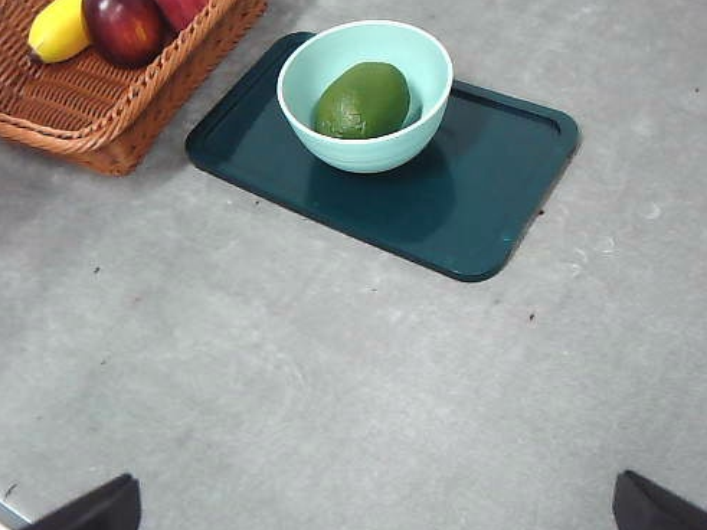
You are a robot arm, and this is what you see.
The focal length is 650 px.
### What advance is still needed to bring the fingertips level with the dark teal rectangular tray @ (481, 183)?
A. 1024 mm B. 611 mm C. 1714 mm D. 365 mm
D. 365 mm

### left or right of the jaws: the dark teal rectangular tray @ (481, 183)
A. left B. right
B. right

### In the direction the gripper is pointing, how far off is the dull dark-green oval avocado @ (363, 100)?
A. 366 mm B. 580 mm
A. 366 mm

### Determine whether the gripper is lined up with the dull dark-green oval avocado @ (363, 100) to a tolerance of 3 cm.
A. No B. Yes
A. No

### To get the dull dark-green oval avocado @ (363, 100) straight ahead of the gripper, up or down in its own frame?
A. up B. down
A. up

